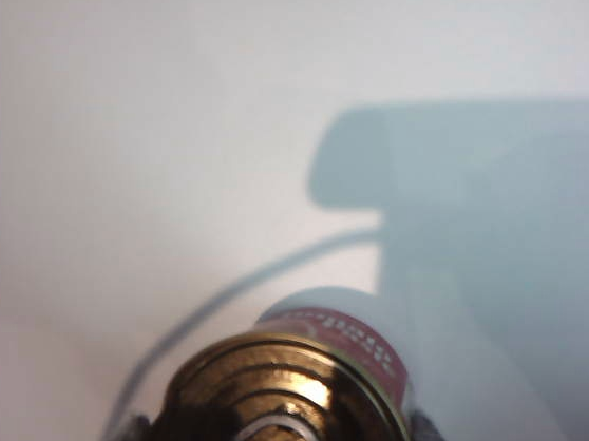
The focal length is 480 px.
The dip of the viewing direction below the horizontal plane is 75°.
